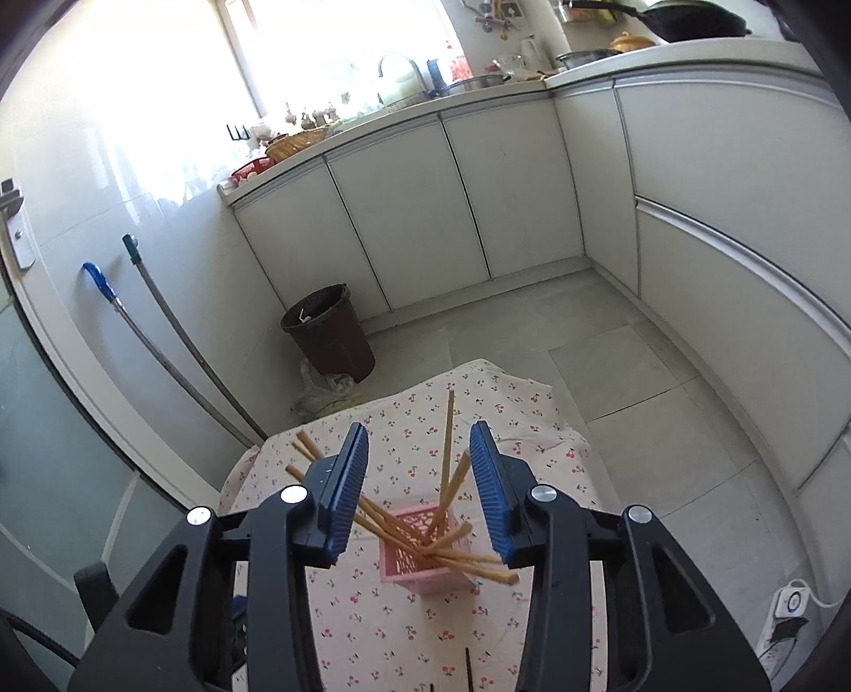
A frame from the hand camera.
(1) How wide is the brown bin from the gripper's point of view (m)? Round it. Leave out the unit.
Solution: 0.21
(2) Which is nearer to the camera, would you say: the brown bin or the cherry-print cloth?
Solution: cherry-print cloth
